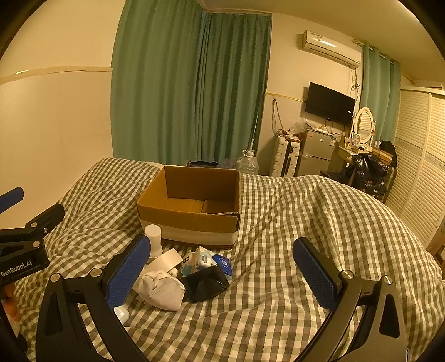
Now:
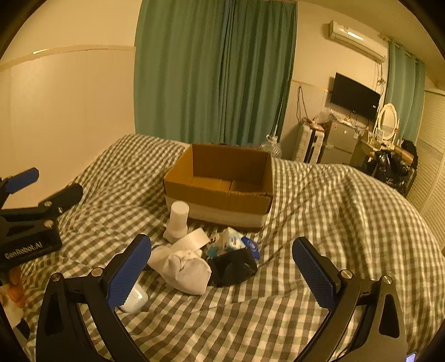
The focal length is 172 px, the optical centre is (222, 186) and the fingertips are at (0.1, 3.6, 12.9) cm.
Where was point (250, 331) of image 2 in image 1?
[221, 341]
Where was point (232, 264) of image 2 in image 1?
[204, 281]
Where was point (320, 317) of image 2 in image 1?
[290, 326]
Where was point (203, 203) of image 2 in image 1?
[175, 225]
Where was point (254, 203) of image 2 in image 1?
[222, 222]
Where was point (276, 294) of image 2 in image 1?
[246, 307]
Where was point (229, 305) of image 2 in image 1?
[201, 319]
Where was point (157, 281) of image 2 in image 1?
[136, 299]
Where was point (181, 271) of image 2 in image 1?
[154, 289]
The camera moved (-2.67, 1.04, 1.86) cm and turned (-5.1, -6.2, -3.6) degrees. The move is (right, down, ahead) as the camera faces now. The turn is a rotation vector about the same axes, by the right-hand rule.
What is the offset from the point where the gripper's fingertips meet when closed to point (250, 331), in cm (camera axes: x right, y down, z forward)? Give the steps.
In image 1: (221, 341)
Lens distortion: too large to triangulate
Depth by eye ≈ 13.6 cm
Right of the camera ≈ 3.1 cm
Down from the camera ≈ 15.7 cm
From the fingertips = (right, down, depth) − fingertips = (3.1, 15.7, 13.6) − (0.1, 3.6, 12.9) = (3.0, 12.1, 0.7) cm
Between the fingers? no
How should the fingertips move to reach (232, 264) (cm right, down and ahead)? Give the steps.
In image 1: (204, 281)
Lens distortion: too large to triangulate
Depth by eye ≈ 24.2 cm
Right of the camera ≈ 1.7 cm
Down from the camera ≈ 11.8 cm
From the fingertips = (right, down, depth) − fingertips = (1.7, 11.8, 24.2) − (0.1, 3.6, 12.9) = (1.6, 8.2, 11.3) cm
Between the fingers? no
